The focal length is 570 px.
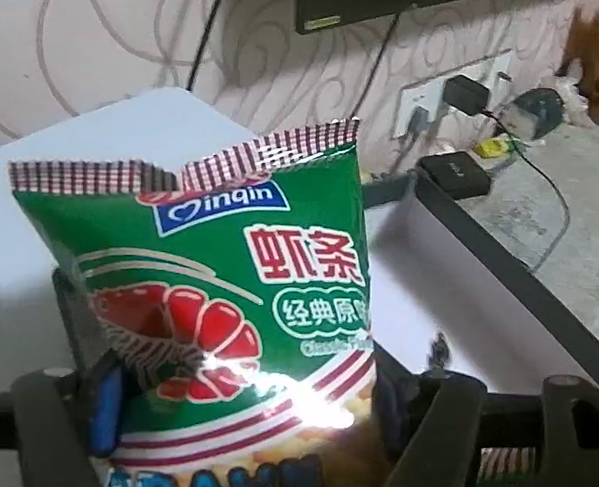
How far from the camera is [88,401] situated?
101mm

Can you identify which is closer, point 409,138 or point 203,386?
point 203,386

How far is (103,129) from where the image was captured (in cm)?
34.1

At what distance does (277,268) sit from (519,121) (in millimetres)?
1090

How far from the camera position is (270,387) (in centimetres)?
10.5

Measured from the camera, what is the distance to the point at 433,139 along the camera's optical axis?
0.95 meters

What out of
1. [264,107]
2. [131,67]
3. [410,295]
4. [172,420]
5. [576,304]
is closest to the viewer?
[172,420]

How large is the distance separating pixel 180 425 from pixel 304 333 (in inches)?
1.18

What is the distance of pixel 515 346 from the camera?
0.23m

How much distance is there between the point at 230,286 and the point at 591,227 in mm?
947

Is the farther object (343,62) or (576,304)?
(576,304)

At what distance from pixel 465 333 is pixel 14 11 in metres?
0.39

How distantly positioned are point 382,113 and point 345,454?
743 millimetres

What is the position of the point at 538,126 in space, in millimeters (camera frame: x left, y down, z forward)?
(-493, -231, 1073)

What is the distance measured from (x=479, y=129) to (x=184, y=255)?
3.372 feet

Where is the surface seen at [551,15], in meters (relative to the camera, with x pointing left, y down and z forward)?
(-0.534, -0.460, 1.032)

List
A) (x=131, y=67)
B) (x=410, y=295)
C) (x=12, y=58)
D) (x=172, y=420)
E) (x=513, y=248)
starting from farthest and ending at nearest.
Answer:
(x=513, y=248)
(x=131, y=67)
(x=12, y=58)
(x=410, y=295)
(x=172, y=420)

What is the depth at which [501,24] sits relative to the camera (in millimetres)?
903

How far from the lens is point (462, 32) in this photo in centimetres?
82.7

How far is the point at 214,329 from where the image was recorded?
0.11 metres

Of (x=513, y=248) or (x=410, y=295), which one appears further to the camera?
(x=513, y=248)

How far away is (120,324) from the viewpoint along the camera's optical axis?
11.3 centimetres

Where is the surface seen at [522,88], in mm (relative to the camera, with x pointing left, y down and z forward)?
(-474, -316, 1099)
